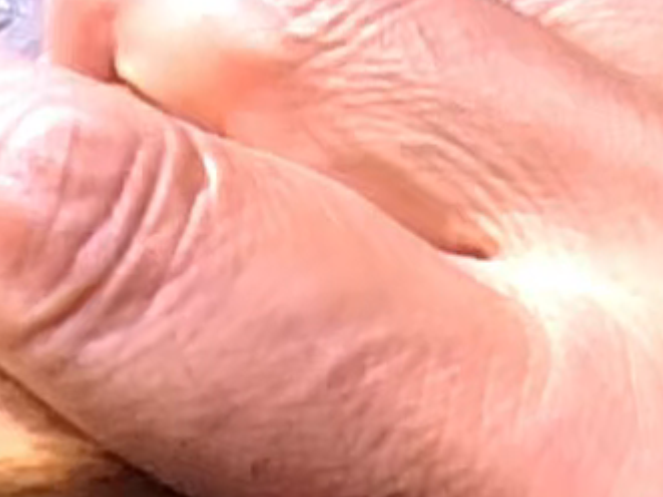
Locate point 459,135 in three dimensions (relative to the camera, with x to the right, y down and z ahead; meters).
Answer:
(0.010, -0.009, 0.120)

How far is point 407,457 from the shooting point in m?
0.098

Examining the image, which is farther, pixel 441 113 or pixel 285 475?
pixel 441 113

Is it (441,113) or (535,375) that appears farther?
(441,113)

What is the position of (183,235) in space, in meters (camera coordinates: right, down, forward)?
(-0.010, -0.001, 0.104)

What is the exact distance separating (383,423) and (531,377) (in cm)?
1.0

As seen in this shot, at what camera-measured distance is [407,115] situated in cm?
12.2

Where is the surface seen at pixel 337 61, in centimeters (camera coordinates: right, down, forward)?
(0.0, -1.5, 12.5)

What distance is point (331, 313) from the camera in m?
0.101

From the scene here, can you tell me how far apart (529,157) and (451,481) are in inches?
1.18

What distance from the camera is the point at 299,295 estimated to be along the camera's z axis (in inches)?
4.01

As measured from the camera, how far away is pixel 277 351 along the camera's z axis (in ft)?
0.330

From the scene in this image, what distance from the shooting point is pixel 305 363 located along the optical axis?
100 mm

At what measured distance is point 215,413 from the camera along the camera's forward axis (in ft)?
0.329

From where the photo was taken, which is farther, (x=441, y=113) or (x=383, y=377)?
(x=441, y=113)

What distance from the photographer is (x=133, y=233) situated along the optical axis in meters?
0.104

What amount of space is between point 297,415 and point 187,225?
0.051 feet

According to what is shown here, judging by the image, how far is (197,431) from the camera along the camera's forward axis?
101 mm
